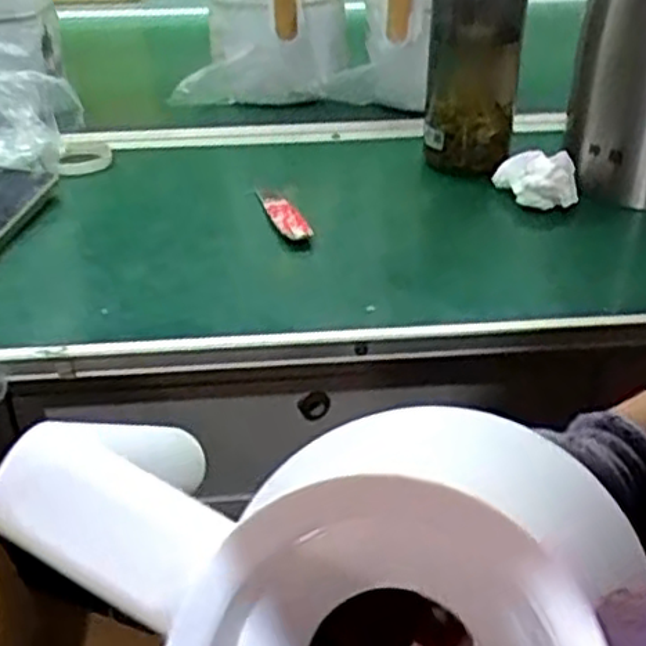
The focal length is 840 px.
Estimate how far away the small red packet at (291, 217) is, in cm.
63.7
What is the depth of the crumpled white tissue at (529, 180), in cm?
66.1
